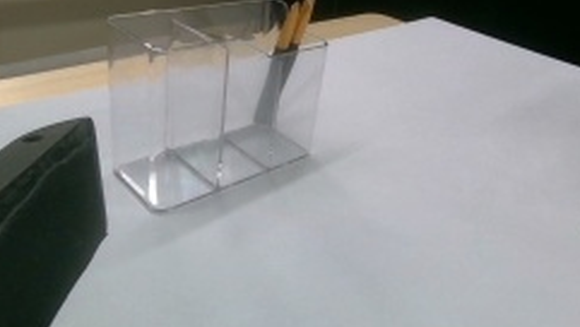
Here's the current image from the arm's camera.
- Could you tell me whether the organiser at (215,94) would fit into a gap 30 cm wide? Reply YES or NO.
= YES
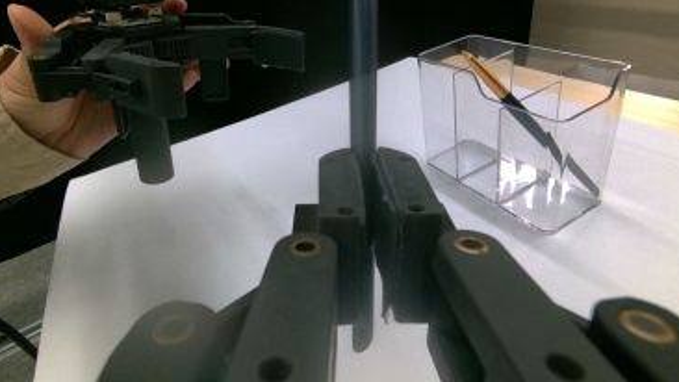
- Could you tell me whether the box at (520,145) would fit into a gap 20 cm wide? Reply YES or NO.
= YES
